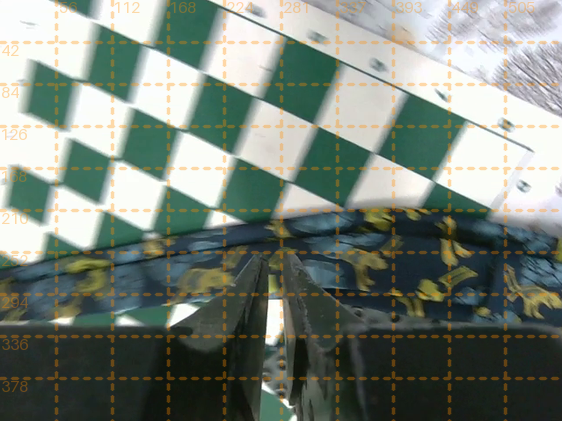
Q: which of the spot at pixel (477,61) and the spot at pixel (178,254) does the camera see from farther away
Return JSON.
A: {"value": "spot at pixel (178,254)"}
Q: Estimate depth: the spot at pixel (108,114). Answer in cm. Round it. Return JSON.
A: {"value_cm": 24}
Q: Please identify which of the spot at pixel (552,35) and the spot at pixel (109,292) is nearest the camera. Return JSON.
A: {"value": "spot at pixel (552,35)"}
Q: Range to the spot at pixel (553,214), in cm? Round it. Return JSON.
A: {"value_cm": 21}
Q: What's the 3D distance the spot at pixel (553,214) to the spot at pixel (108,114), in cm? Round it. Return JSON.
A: {"value_cm": 27}
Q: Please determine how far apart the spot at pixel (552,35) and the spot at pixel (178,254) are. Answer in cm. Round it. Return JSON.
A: {"value_cm": 24}
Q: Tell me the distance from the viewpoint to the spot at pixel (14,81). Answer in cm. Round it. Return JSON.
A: {"value_cm": 25}
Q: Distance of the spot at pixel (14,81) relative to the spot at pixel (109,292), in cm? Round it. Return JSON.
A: {"value_cm": 16}
